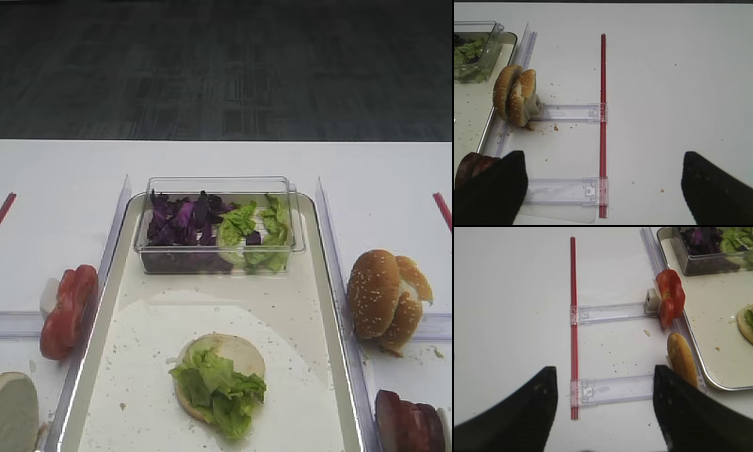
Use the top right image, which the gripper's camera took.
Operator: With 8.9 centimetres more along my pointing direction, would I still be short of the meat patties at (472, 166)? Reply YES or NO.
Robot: YES.
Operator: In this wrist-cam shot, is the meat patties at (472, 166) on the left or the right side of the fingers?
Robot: Left.
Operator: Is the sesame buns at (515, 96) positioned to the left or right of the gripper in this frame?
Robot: Left.
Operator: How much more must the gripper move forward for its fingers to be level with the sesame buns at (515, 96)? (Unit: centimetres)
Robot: Approximately 21.4 centimetres.
